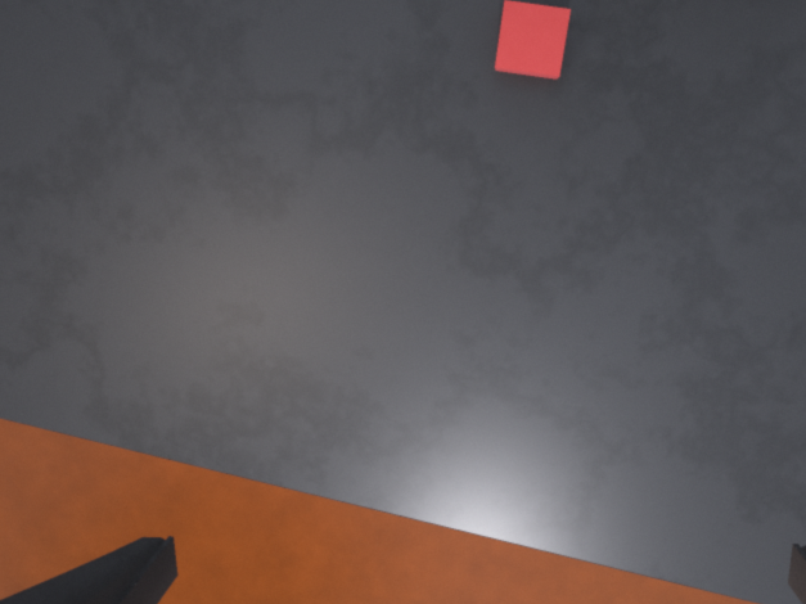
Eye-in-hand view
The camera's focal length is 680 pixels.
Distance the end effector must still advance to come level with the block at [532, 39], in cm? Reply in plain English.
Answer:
Projected onto the approach axis, the distance from the fingertips to the block at [532, 39] comes to 27.3 cm.
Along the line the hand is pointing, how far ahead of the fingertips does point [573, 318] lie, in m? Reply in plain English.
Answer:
Counting only the direction the gripper points, point [573, 318] is ahead of the jaw tips by 0.295 m.
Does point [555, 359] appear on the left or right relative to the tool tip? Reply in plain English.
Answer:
To bring the tool in line with point [555, 359], nudge it right.
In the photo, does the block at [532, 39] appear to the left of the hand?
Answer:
no
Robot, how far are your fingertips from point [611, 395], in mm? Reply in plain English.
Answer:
Straight-line range from the fingertips to point [611, 395]: 317 mm.
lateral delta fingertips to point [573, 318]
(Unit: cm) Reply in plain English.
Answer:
The off-center distance of point [573, 318] from the gripper centerline is 5.6 cm to the right.
